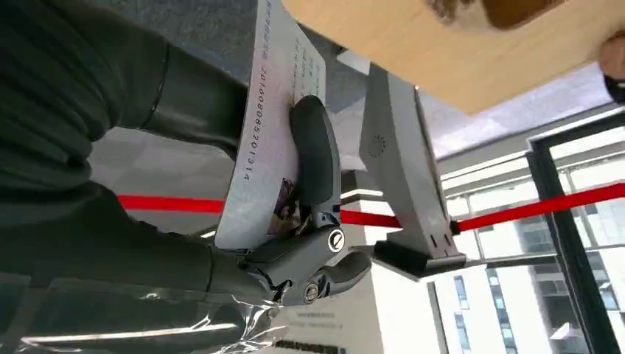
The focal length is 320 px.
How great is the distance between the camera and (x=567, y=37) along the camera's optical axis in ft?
1.246

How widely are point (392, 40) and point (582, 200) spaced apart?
122.1 cm

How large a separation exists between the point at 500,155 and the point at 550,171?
518mm

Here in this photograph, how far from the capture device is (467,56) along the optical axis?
39.1 cm

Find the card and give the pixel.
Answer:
[276, 140]

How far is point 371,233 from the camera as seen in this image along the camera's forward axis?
133.63 inches

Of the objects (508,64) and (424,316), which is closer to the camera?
(508,64)

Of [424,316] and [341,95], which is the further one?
[424,316]

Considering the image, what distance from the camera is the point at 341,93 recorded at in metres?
1.910

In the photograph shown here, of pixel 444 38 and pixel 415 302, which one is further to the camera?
pixel 415 302

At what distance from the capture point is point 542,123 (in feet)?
9.312

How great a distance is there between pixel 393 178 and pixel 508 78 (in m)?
0.818

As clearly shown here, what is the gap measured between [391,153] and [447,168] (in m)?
2.511

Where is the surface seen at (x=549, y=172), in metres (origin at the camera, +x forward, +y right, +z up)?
(3.106, 2.324, 0.071)

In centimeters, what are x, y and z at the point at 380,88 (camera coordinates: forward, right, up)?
(135.4, 28.7, 38.8)

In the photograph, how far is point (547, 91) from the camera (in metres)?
2.239

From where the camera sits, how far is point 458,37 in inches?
13.93

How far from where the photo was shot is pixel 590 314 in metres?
2.607
